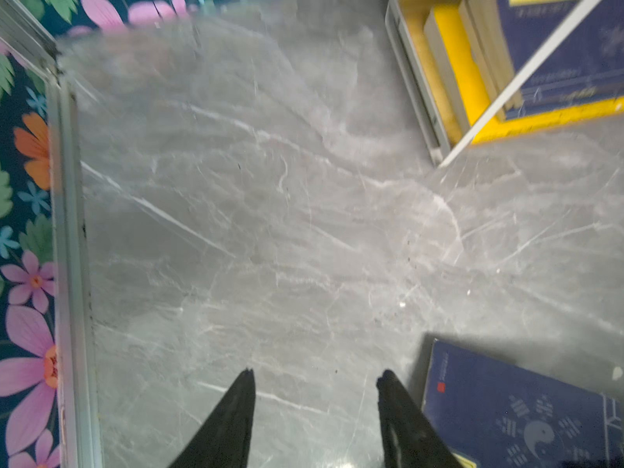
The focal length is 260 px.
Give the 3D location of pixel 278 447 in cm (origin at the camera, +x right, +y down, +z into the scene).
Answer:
(-2.9, 17.7, 23.2)

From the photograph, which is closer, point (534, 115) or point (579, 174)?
point (534, 115)

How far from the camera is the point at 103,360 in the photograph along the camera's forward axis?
0.25m

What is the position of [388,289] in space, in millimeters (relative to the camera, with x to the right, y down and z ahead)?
(77, 53, 261)

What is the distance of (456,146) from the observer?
0.814ft

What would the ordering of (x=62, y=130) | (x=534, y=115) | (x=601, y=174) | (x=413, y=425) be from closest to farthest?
(x=413, y=425)
(x=534, y=115)
(x=601, y=174)
(x=62, y=130)

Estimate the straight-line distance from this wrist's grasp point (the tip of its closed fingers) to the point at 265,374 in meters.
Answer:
0.17

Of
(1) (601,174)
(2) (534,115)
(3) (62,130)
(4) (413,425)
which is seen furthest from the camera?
(3) (62,130)

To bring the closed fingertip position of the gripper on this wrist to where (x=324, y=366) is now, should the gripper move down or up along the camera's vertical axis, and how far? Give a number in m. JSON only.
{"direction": "down", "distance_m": 0.066}

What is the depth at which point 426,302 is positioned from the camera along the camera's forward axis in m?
0.26

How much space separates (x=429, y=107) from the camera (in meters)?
0.28

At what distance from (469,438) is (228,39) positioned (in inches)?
18.38

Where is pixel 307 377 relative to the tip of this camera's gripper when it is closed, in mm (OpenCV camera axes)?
(-8, 74, 149)

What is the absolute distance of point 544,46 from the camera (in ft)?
0.50

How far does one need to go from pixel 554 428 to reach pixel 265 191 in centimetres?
31.2

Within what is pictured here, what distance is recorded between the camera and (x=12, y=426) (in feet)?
0.82

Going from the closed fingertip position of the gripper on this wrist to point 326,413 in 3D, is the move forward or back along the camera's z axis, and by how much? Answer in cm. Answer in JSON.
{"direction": "forward", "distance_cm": 14.2}

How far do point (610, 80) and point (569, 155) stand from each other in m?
0.08

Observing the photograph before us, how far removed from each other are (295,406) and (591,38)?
0.40 meters

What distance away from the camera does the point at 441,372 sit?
8.98 inches

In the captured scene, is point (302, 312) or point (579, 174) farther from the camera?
point (579, 174)

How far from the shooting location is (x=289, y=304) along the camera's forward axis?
260mm

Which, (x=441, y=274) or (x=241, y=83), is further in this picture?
(x=241, y=83)

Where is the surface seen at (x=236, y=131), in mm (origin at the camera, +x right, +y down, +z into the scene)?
(-87, -110, 305)

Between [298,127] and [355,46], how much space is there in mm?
132

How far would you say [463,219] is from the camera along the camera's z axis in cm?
27.6

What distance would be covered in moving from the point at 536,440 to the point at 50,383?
454 millimetres
